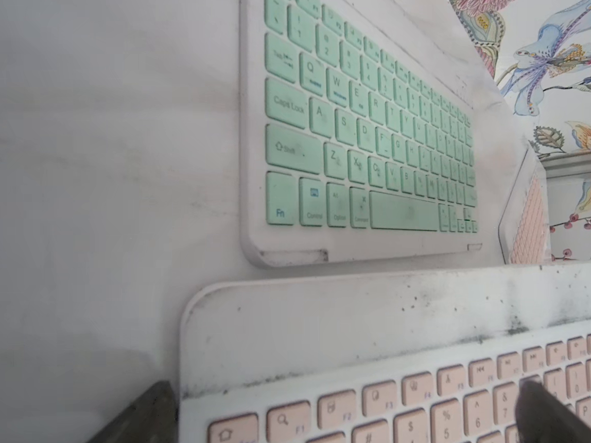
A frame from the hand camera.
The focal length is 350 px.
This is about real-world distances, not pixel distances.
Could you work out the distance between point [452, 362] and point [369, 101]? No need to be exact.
13 centimetres
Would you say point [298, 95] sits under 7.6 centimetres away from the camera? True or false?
false
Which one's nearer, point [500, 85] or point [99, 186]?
point [99, 186]
